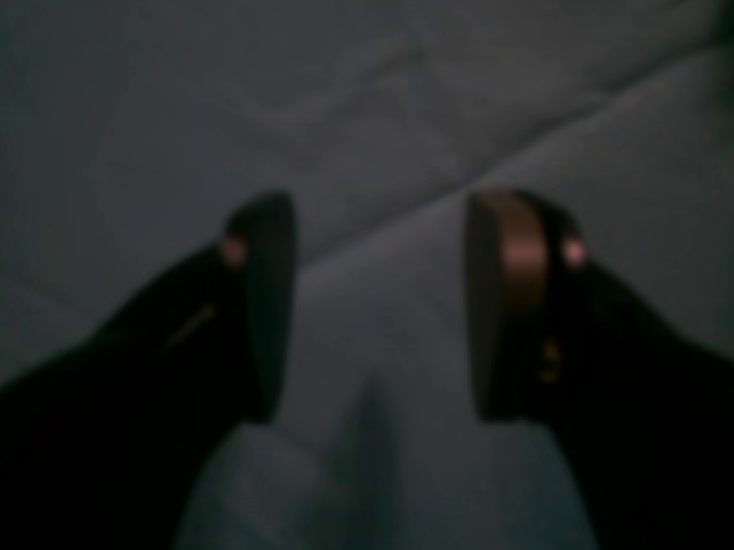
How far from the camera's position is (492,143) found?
5.88 inches

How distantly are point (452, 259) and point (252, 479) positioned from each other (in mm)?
105

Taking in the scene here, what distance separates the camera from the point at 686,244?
0.133 m

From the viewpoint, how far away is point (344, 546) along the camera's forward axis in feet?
0.596

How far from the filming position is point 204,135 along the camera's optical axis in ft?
0.607

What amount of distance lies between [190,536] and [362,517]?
73 millimetres

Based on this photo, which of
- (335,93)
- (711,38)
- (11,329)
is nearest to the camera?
(711,38)

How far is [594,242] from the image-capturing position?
0.465ft

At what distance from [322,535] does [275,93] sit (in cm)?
14.5

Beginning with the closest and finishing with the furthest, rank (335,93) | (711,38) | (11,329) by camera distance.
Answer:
1. (711,38)
2. (335,93)
3. (11,329)

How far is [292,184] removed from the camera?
0.572 feet

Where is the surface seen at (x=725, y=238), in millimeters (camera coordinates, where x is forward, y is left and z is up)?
(130, -88, 9)

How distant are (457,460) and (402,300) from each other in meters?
0.051

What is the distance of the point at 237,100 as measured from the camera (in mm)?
179

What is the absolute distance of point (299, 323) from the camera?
0.179 metres

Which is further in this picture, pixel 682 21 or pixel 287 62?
pixel 287 62

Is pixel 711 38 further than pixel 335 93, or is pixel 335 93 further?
pixel 335 93

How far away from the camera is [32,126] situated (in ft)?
0.703

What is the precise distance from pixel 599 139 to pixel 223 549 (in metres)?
0.186

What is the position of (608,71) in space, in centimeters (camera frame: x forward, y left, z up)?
(13.6, -6.2, 5.2)

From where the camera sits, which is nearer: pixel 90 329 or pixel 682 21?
pixel 682 21

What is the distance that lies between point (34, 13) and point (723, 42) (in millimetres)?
228

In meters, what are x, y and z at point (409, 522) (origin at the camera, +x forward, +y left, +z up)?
(0.172, -0.013, -0.078)
